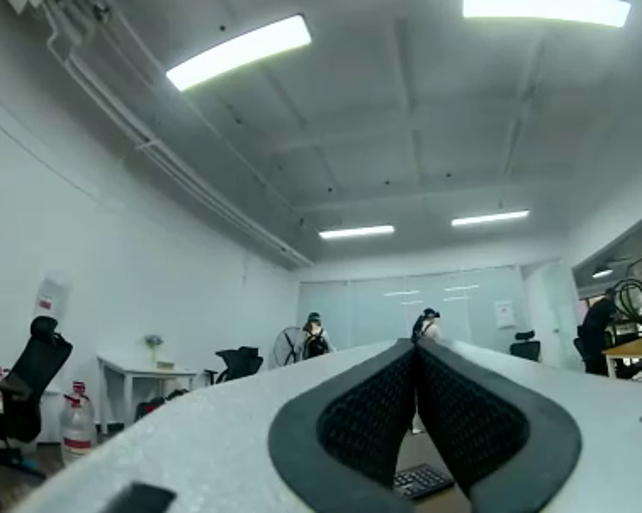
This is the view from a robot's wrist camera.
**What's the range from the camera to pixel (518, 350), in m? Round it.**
3.0

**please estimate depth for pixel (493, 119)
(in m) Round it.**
2.4

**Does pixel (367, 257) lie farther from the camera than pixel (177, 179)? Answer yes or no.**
Yes.

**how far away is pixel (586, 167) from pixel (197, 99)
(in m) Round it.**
5.8

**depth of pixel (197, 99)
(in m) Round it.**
2.9

